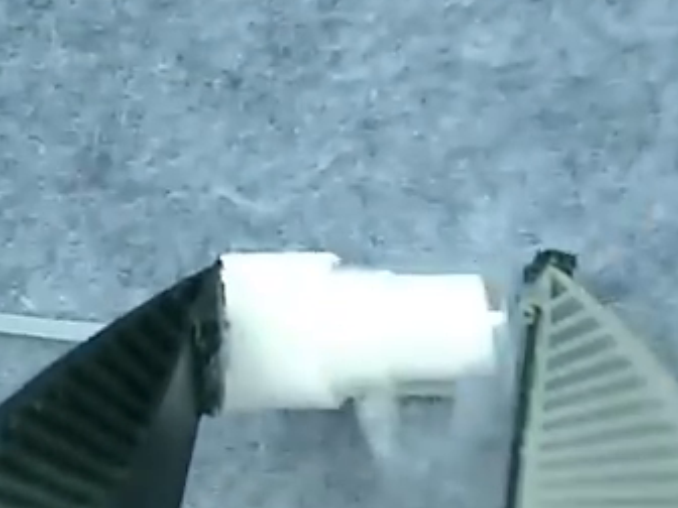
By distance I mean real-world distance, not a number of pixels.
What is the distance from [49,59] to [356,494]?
3.45 inches

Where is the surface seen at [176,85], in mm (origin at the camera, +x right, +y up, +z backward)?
(-24, 24, -129)

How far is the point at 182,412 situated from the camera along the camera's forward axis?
117mm

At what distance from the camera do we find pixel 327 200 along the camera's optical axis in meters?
0.135

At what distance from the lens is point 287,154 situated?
13.2 centimetres

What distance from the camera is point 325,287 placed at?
12.9 centimetres

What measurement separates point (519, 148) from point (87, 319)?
7.6 centimetres

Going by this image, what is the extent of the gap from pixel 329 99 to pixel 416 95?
12 millimetres

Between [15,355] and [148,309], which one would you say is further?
[15,355]

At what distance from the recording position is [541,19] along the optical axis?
0.118m

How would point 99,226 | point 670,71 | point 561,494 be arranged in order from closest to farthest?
1. point 561,494
2. point 670,71
3. point 99,226

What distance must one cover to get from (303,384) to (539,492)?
45 mm

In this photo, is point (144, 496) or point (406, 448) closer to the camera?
point (144, 496)

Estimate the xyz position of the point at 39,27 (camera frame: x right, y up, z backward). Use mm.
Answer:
(-44, 33, -128)

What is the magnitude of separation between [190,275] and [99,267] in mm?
16

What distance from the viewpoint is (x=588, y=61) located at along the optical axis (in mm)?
120

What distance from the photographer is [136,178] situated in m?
0.138

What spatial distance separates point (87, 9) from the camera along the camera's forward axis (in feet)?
0.411

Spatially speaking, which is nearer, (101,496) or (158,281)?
(101,496)

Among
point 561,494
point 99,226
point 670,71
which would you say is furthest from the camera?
point 99,226

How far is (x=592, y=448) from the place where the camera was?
0.318ft

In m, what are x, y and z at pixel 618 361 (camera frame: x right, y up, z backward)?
(0.031, -0.012, -0.109)

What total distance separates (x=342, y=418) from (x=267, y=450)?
15 mm
